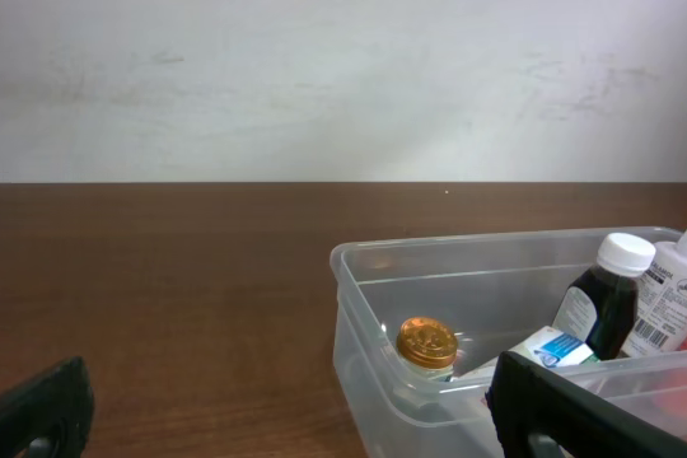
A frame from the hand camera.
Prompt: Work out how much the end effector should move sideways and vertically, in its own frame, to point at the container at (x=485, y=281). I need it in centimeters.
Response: Right by 15.9 cm / down by 11.7 cm.

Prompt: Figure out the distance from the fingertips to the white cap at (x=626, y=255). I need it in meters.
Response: ~0.308 m.

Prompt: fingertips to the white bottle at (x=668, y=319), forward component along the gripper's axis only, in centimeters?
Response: ~18.5 cm.

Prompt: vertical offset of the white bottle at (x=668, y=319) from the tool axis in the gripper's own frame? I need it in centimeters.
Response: Down by 13.1 cm.

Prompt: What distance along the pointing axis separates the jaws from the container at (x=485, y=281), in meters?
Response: ~0.219 m.

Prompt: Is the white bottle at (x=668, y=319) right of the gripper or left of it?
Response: Right.

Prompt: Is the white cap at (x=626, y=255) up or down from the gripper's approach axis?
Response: Down.

